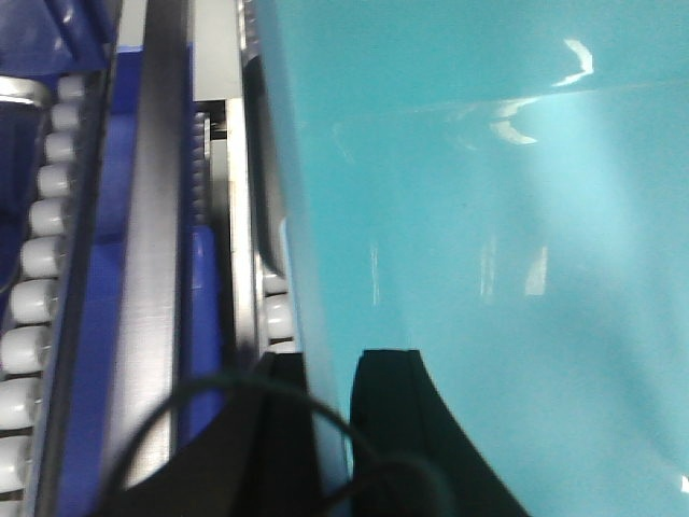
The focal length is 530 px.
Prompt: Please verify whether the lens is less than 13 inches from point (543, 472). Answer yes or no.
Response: Yes

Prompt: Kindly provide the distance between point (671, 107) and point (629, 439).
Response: 5.3 inches

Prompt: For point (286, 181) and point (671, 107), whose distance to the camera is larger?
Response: Point (671, 107)

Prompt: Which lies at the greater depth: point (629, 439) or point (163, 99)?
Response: Point (163, 99)

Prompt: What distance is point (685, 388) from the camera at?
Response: 7.8 inches

